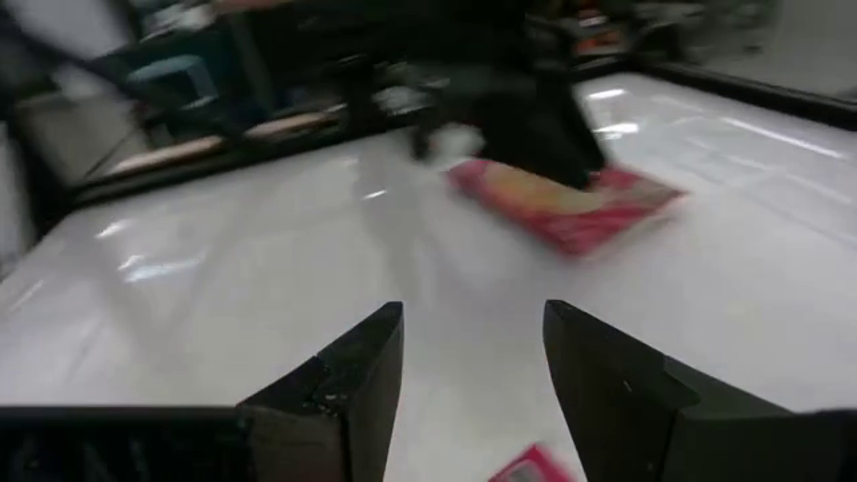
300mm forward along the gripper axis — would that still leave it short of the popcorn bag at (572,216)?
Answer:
no
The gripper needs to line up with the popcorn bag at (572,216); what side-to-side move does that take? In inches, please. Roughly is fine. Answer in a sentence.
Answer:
Laterally, the popcorn bag at (572,216) lies away from the gripper tips by 3in to the right.
